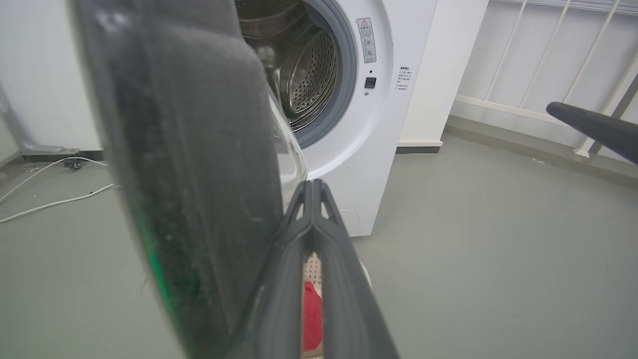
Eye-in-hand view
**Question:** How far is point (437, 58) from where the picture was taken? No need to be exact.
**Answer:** The z-distance from the camera to point (437, 58) is 1133mm.

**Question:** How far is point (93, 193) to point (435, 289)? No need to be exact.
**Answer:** From point (93, 193) to point (435, 289) it is 1172mm.

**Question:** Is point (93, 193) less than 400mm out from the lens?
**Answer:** No.

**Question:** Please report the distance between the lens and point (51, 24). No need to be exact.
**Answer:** By my estimate, point (51, 24) is 769mm from the camera.

